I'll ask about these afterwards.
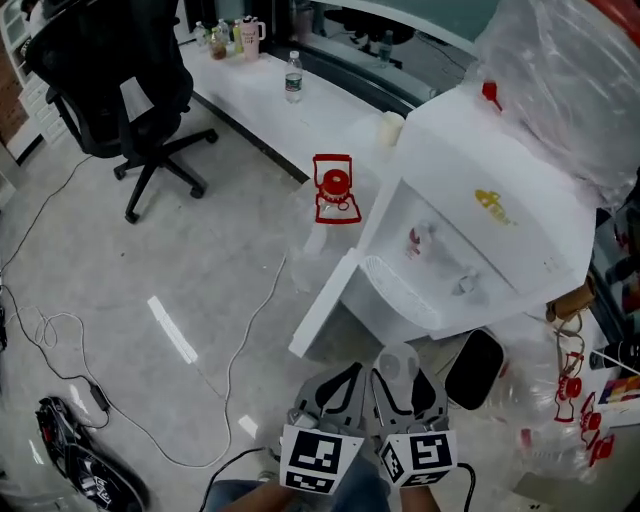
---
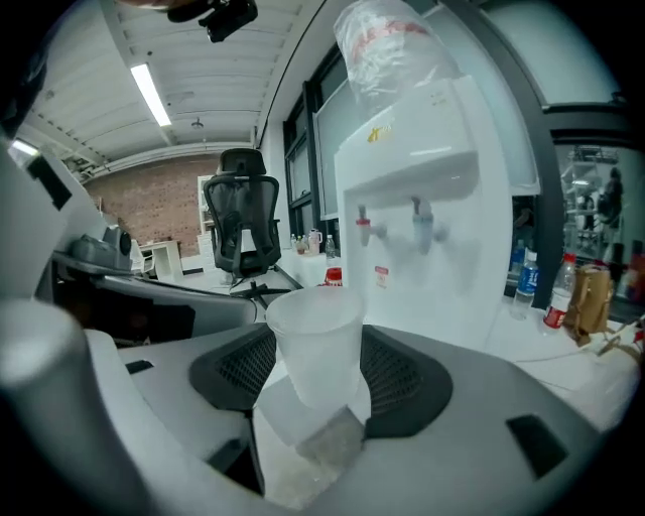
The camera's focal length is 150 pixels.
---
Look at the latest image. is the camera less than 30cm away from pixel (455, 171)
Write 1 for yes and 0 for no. 1
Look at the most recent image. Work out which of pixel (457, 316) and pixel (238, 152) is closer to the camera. pixel (457, 316)
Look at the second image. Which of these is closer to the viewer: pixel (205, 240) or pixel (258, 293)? pixel (258, 293)
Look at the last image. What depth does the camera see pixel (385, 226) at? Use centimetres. 25.5
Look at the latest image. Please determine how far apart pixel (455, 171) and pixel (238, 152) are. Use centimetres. 112.5
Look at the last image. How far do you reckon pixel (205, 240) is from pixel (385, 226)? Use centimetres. 285.6
